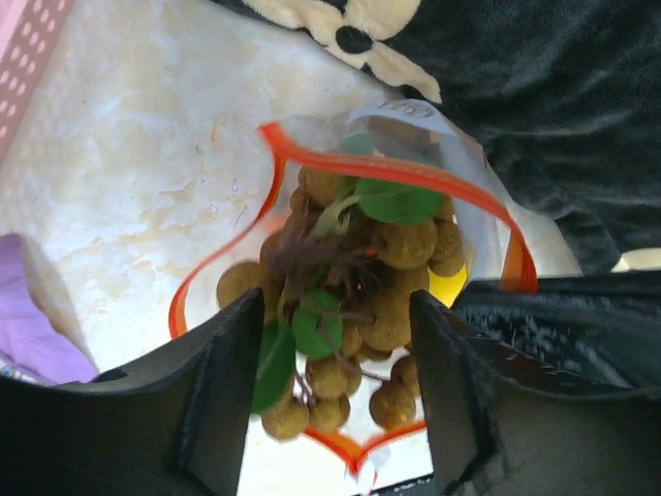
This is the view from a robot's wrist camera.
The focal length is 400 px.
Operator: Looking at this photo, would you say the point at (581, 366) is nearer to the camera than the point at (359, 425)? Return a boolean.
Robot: True
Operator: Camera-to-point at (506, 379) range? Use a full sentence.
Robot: The distance from the camera to the point at (506, 379) comes out to 71 millimetres.
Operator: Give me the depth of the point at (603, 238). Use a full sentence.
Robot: The camera is separated from the point at (603, 238) by 384 millimetres.
